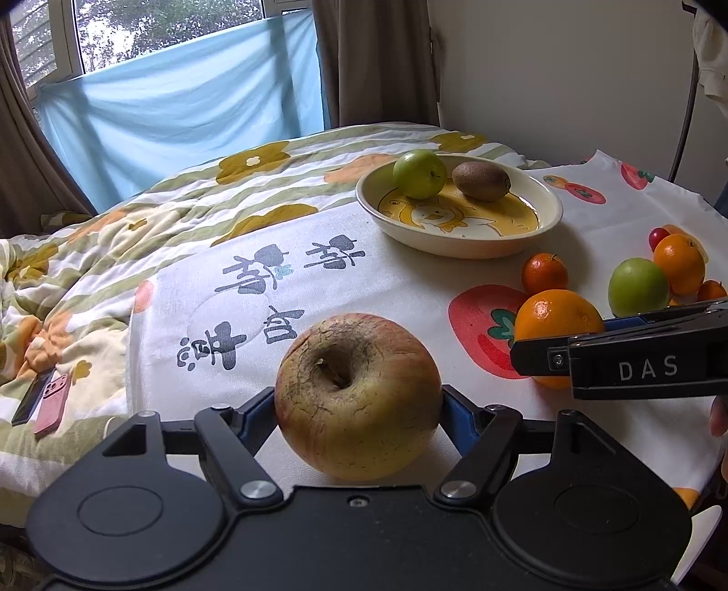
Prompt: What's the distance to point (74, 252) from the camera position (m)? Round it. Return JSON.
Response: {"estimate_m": 0.74}

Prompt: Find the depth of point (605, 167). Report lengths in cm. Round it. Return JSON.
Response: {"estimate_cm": 42}

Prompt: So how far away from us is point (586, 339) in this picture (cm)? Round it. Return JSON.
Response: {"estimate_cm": 11}

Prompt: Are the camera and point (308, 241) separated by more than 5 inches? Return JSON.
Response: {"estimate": true}

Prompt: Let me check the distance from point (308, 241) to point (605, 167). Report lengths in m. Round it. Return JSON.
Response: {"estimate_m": 0.52}

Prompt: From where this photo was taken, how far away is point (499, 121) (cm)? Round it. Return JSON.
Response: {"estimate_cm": 110}

